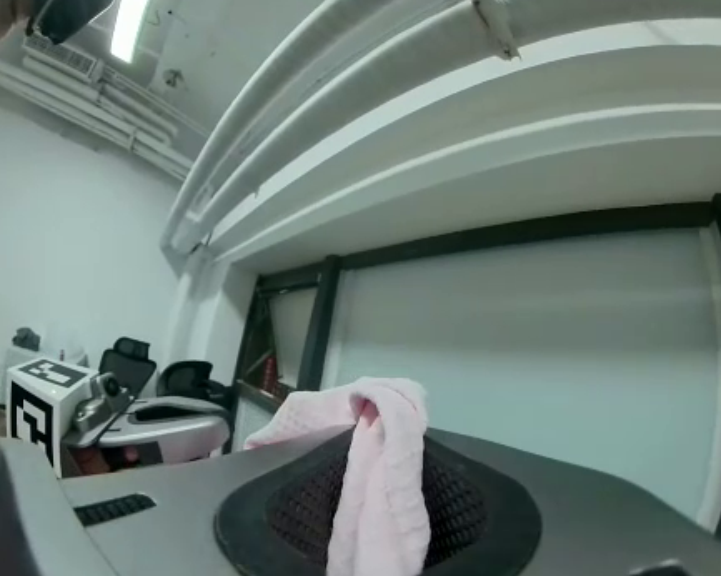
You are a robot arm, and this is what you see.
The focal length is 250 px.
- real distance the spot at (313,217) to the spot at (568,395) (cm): 122.7
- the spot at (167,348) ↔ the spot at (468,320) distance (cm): 247.1
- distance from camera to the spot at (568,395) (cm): 56.8
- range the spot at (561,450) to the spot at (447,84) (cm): 117.7
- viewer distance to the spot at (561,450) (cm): 52.2
